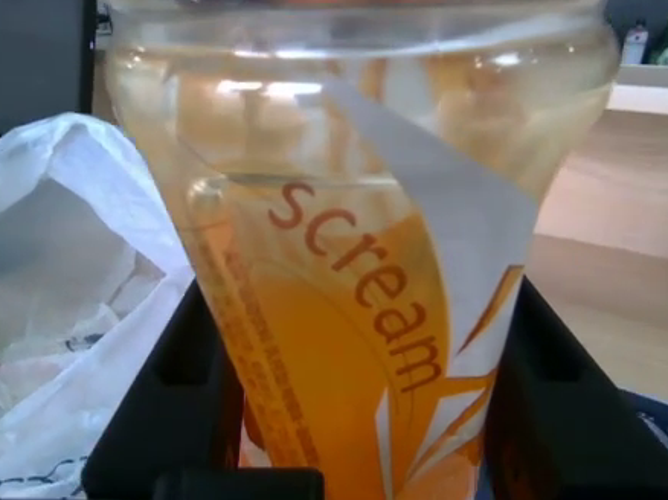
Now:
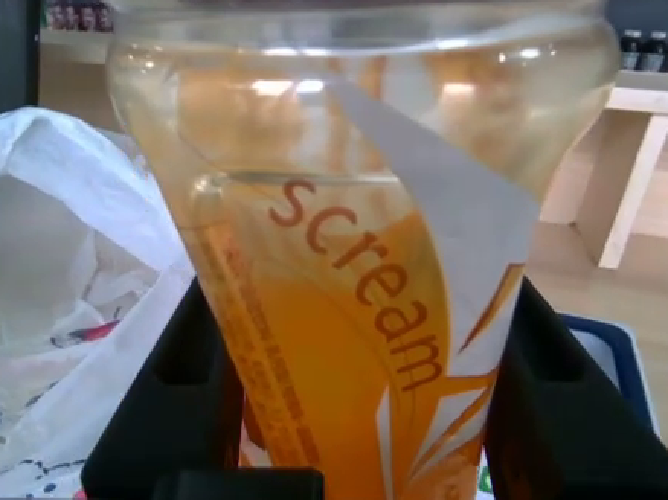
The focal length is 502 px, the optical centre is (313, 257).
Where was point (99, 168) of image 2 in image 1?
[123, 174]
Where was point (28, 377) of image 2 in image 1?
[30, 377]
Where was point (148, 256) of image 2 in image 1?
[165, 263]
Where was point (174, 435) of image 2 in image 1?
on the gripper
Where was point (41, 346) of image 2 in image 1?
[54, 348]
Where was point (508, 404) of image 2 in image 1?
on the gripper
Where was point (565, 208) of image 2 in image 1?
out of view
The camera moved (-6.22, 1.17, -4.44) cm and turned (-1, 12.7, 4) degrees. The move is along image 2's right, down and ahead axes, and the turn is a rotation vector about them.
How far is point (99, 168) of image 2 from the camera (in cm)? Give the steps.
In image 1: (123, 174)
Lens distortion: small
Corrected for the turn = (123, 174) rotated by (1, -12.7, -4) degrees = (-26, 174)
Parallax in x = -26 - 99 = -125 px
Pixels from centre = -26 - 313 = -339 px
Depth = (focal length * move right - pixels from centre * move ahead) / parallax = (502 * (-6.22) - (-339) * (-4.44)) / (-125) = (-3122.44 - 1505.16) / (-125) = -4627.6 / (-125) = 37.0 cm
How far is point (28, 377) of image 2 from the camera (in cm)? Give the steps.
In image 1: (30, 377)
Lens distortion: small
Corrected for the turn = (30, 377) rotated by (1, -12.7, -4) degrees = (-127, 414)
Parallax in x = -127 - 28 = -155 px
Pixels from centre = -127 - 313 = -440 px
Depth = (focal length * move right - pixels from centre * move ahead) / parallax = (502 * (-6.22) - (-440) * (-4.44)) / (-155) = (-3122.44 - 1953.6) / (-155) = -5076.04 / (-155) = 32.7 cm
